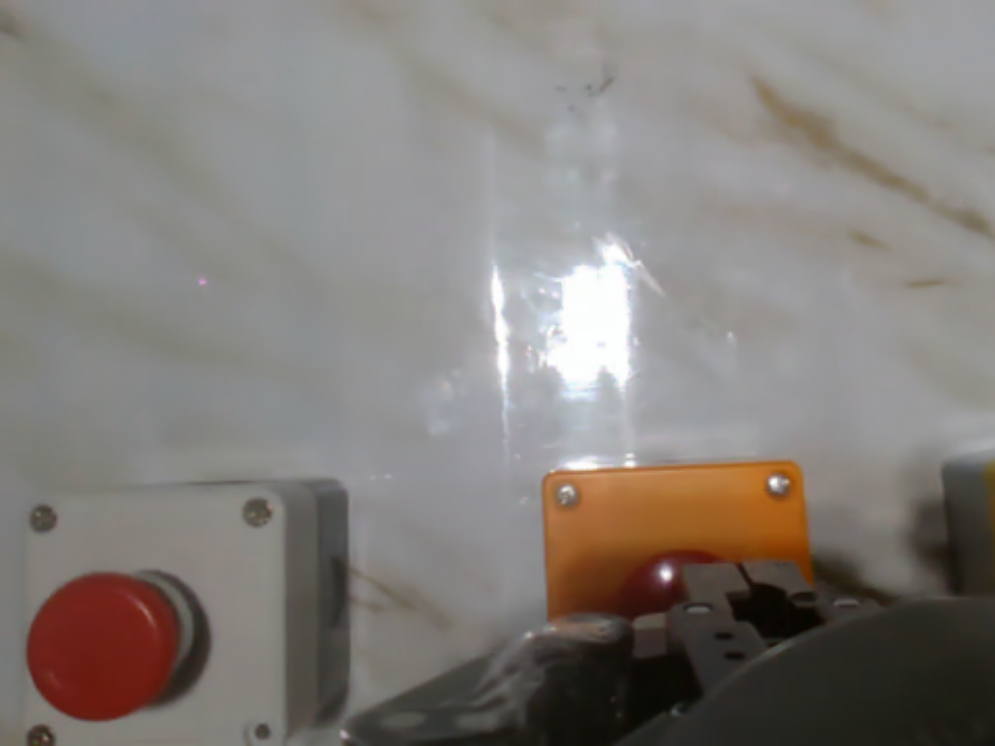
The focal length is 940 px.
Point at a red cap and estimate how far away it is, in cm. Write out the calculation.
Position in the image: (104, 630)
Endpoints: (27, 647), (177, 647)
Size in the image = 177 - 27 = 150 px
Real size ≈ 3.4 cm
Depth = focal length · real size / size in the image = 940 · 3.4 / 150 = 21.3 cm
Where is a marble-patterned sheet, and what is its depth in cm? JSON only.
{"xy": [423, 249], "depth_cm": 32.6}
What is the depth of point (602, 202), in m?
0.327
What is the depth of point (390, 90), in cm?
33.0
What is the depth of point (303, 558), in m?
0.268
